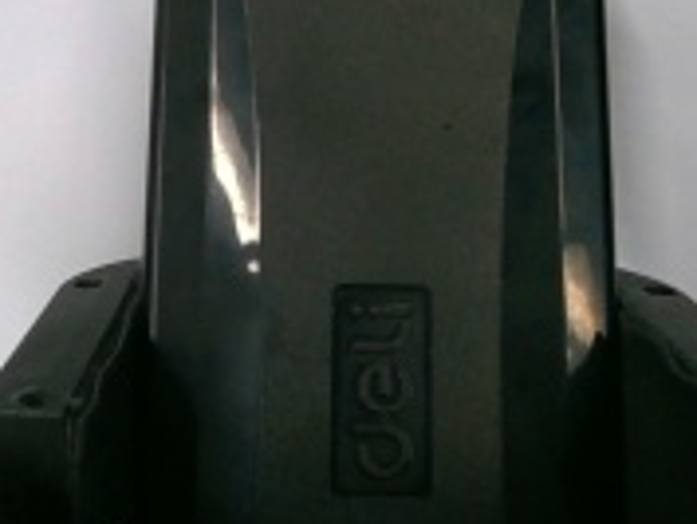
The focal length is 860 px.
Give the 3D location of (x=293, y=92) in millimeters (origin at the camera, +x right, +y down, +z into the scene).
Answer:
(-5, -16, 80)

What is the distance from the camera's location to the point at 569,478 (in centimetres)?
7.8

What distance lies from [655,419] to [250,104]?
0.149ft

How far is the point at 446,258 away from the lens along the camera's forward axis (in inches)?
3.15

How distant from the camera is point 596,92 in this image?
84mm

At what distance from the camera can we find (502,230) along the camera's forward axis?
0.08 m

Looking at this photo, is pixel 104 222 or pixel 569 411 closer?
pixel 569 411

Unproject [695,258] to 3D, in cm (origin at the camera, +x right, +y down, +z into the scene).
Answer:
(4.8, -0.1, 12.4)

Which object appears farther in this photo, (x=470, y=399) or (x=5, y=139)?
(x=5, y=139)

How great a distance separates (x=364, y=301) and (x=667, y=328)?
0.03 meters

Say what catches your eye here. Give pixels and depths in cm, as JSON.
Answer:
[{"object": "case", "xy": [376, 143], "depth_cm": 8.1}]

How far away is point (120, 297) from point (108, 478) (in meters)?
0.02

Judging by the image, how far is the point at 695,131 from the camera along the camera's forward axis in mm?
127

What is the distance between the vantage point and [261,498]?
75mm

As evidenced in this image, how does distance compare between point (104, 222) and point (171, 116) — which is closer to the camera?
point (171, 116)

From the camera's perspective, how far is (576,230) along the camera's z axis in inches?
3.24

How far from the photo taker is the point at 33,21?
121mm
